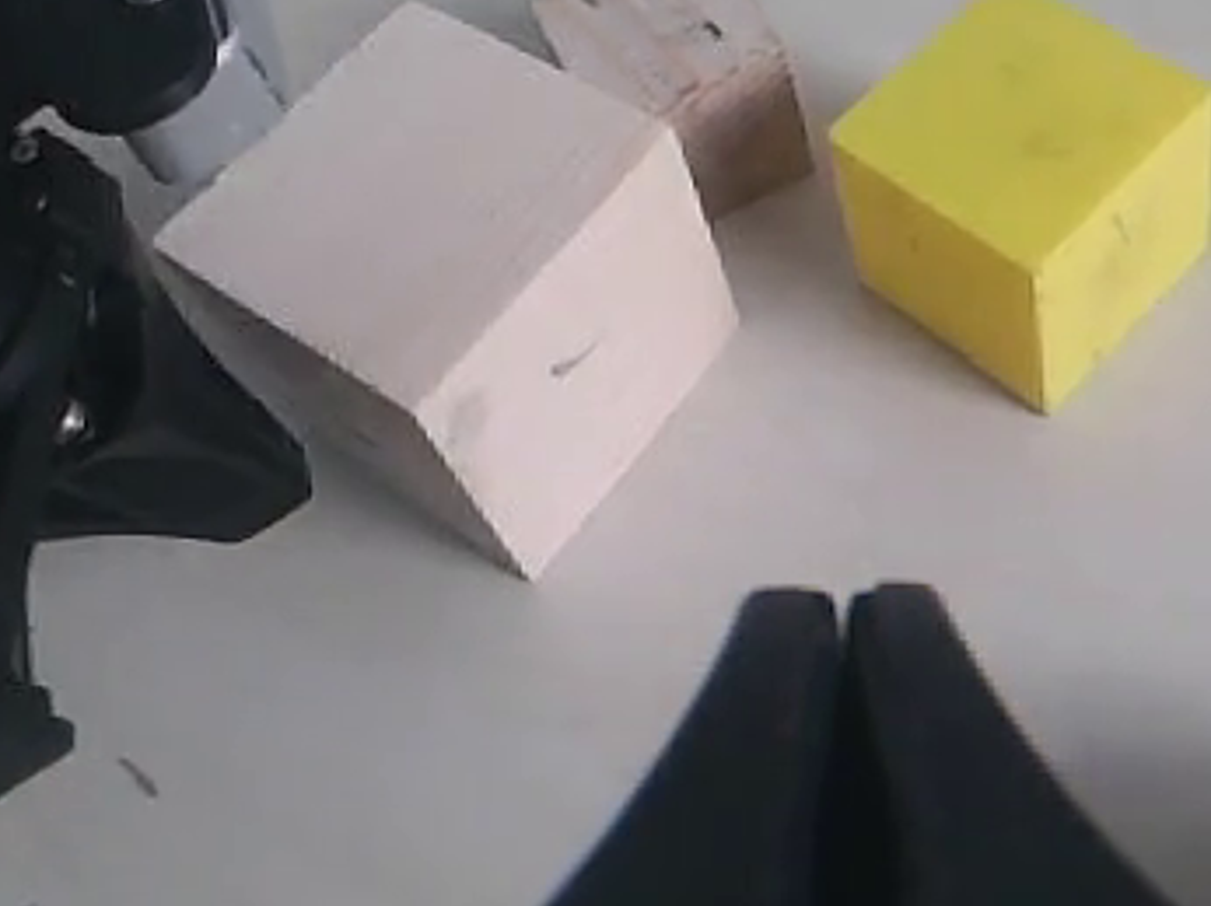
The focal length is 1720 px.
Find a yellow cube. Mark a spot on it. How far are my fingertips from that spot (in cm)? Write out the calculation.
Where the fingertips would meet: pixel (841, 718), depth: about 12.0 cm
Yellow cube: pixel (1023, 173), depth: about 35.9 cm
Forward = object depth - fingertip depth = 35.9 - 12.0 = 23.9 cm
Right of the fingertips: about 4.1 cm
Down from the fingertips: about -4.7 cm
Total distance = sqrt(forward^2 + right^2 + down^2) = sqrt(23.9^2 + 4.1^2 + (-4.7)^2) = 24.7 cm
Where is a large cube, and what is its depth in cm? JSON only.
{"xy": [463, 271], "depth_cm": 34.6}
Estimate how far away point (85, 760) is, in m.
0.386
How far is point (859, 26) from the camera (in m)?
0.473
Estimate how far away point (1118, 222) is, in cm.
36.1
